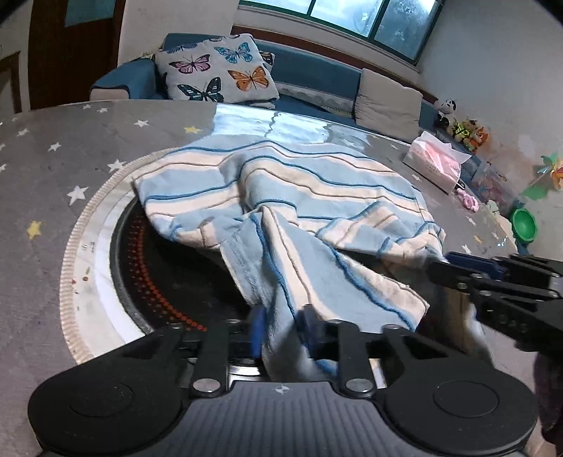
The distance from the butterfly cushion at <218, 74> to the round black hob at <158, 281> is 1321 mm.
The scene depth at the butterfly cushion at <218, 74> is 1092 mm.
Seen from the camera, the round black hob at <158, 281> lies at a depth of 172 mm.
From the lens, the spot at pixel <379, 188> is about 334 mm away.
Of the spot at pixel <462, 114> and the spot at pixel <226, 354>, the shallower in depth is the spot at pixel <226, 354>.
The distance separating the spot at pixel <462, 114> and the spot at pixel <226, 354> is roughly 2644 mm.
The Euclidean distance from the spot at pixel <379, 188> to the spot at pixel <216, 206> measures 224 mm.
